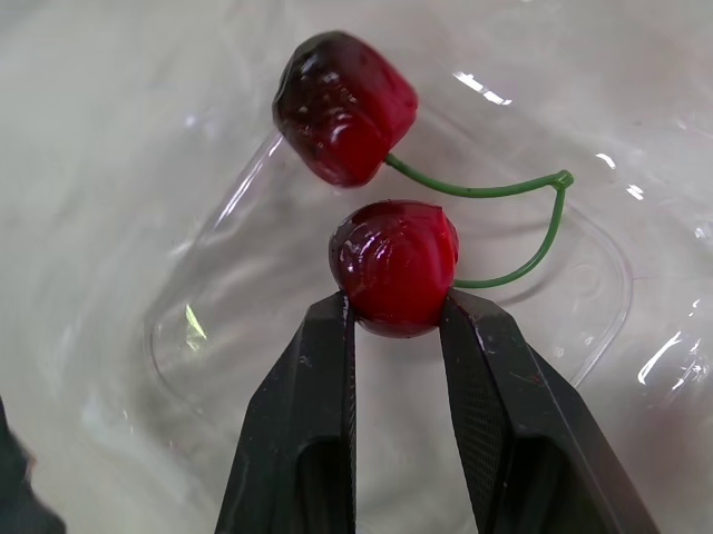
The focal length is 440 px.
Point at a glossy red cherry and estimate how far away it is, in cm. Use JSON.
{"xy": [394, 249], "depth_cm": 8.6}
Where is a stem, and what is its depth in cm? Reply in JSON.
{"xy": [560, 180], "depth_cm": 10.9}
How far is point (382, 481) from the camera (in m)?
0.108
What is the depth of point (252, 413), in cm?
6.6
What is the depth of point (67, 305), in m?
0.126
